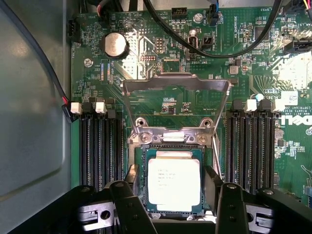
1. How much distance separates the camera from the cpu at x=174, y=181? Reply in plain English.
About 155 millimetres from the camera.
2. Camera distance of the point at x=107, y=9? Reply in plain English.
That's 149 millimetres.
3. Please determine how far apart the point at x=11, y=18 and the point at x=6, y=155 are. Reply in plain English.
Approximately 78 millimetres.
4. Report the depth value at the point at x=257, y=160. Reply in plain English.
Estimated at 156 millimetres.
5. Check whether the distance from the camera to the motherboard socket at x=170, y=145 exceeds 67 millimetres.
yes
